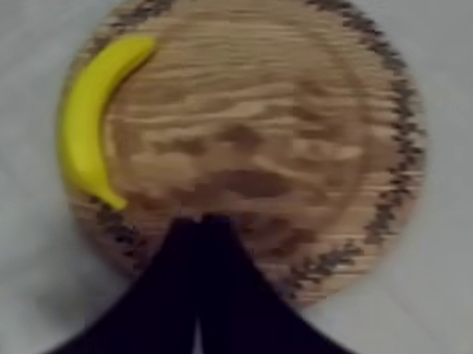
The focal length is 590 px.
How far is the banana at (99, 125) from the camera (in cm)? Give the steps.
Real span ≈ 12.4 cm
Endpoints: (87, 192), (115, 41)
Span in pixels = √((115 - 87)² + (192 - 41)²) = 154 px
Depth = focal length × real span / span in pixels = 590 × 12.4 / 154 = 47.5 cm
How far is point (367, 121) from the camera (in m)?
0.482
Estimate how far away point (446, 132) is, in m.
0.488
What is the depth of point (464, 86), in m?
0.505
